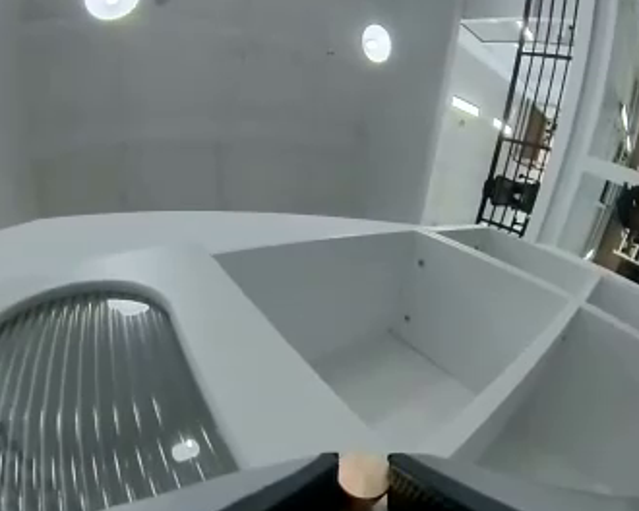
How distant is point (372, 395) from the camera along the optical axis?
0.456 meters

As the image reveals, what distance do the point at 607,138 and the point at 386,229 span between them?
4927 mm

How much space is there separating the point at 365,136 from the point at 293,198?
1.683 metres

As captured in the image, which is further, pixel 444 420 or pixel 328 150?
pixel 328 150

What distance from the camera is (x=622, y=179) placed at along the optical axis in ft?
7.869

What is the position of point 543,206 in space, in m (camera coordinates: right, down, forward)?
(2.853, -0.769, 3.200)

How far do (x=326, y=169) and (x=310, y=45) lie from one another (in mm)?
1946

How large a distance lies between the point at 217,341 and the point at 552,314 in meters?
0.440

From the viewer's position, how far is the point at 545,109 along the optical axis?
330.1 cm

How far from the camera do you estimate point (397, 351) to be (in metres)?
0.573

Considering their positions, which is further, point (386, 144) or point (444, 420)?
point (386, 144)

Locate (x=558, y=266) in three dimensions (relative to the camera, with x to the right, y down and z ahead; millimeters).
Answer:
(539, 2, 539)

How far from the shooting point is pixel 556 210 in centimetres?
310.2

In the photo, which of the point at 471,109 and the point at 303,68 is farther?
the point at 471,109

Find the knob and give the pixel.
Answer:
(359,475)

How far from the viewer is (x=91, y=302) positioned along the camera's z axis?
0.221m

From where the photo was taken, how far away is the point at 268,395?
0.144m

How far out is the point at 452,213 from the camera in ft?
19.257
